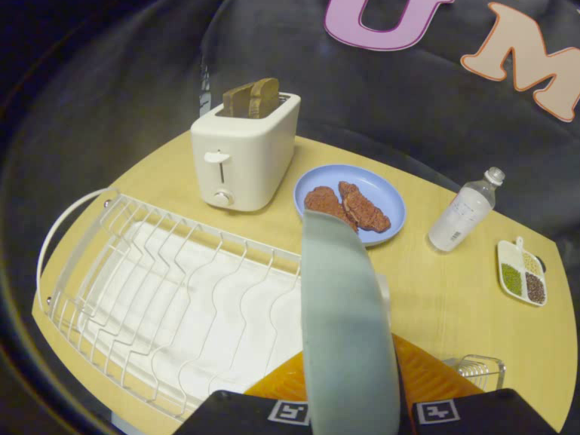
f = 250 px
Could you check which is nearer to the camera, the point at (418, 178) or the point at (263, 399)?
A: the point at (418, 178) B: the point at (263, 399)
B: the point at (263, 399)
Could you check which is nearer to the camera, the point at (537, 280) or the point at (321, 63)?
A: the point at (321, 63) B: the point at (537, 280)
B: the point at (537, 280)
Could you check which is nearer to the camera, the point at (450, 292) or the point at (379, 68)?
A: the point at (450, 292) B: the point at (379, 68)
A: the point at (450, 292)
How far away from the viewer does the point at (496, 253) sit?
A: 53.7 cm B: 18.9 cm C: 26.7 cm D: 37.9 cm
D: 37.9 cm
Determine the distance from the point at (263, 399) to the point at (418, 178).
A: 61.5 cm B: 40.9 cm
A: 61.5 cm
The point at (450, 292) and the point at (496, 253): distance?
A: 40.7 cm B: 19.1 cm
B: 19.1 cm
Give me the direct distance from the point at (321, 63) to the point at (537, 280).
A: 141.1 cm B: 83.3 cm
B: 83.3 cm
